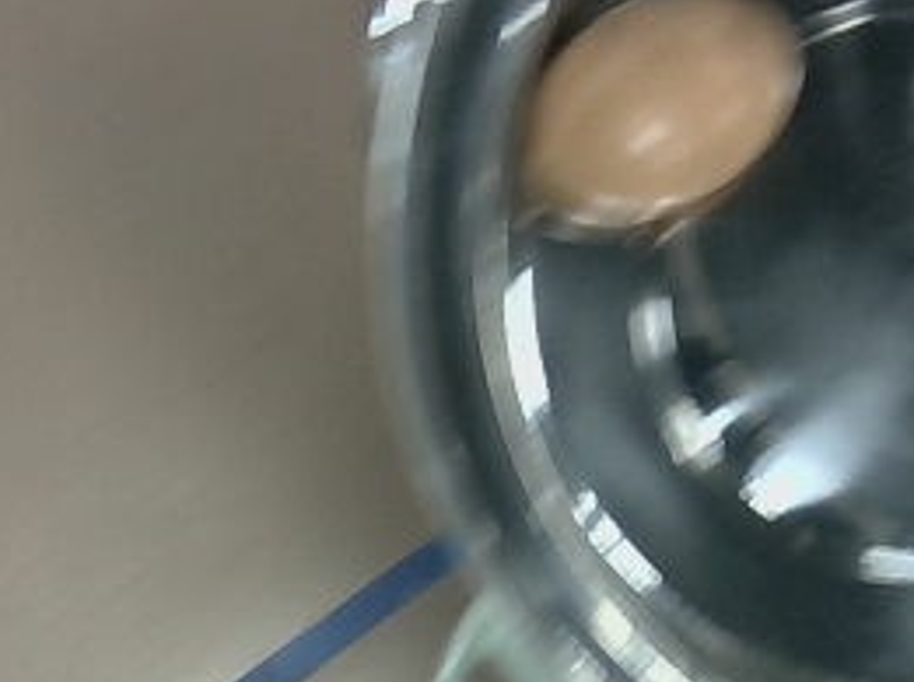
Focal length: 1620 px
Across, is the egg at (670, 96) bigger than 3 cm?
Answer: Yes.
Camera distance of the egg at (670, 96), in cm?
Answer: 33.9 cm.
